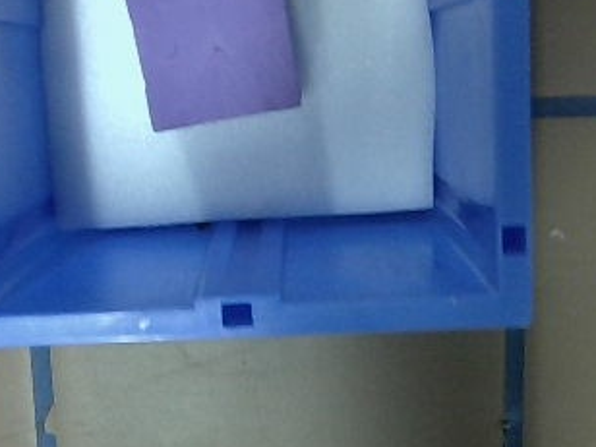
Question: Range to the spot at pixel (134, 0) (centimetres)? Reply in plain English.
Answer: In camera coordinates, the spot at pixel (134, 0) has a depth of 33.0 centimetres.

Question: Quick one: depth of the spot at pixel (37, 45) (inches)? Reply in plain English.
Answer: The z-distance from the camera to the spot at pixel (37, 45) is 15.1 inches.

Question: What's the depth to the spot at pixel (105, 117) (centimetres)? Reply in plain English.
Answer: In camera coordinates, the spot at pixel (105, 117) has a depth of 39.3 centimetres.

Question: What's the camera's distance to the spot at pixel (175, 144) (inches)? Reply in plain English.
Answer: The camera sees the spot at pixel (175, 144) at a depth of 15.6 inches.

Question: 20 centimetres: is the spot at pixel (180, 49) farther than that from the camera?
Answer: Yes.

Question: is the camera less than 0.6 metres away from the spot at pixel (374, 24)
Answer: Yes.

